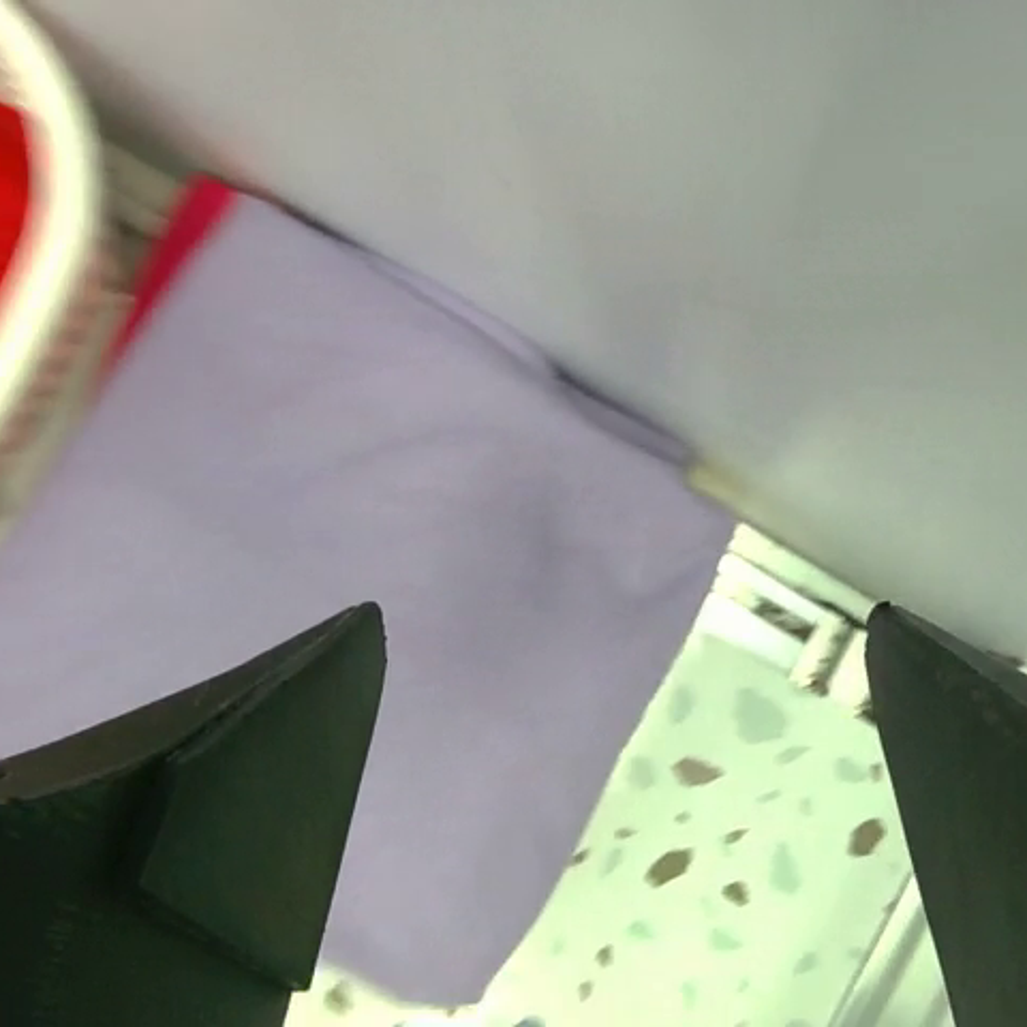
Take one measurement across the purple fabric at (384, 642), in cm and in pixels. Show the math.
True size ≈ 23.2 cm
Edges: (59, 470), (613, 763)
Apparent size = √((613 - 59)² + (763 - 470)²) = 627 px
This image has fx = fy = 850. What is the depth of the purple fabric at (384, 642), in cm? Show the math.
Depth = focal length × true size / apparent size = 850 × 23.2 / 627 = 31.5 cm
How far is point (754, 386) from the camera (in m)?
0.236
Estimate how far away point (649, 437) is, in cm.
34.6
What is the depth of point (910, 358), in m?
0.174
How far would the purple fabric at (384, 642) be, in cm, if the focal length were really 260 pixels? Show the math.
Depth = focal length × true size / apparent size = 260 × 23.2 / 627 = 9.6 cm
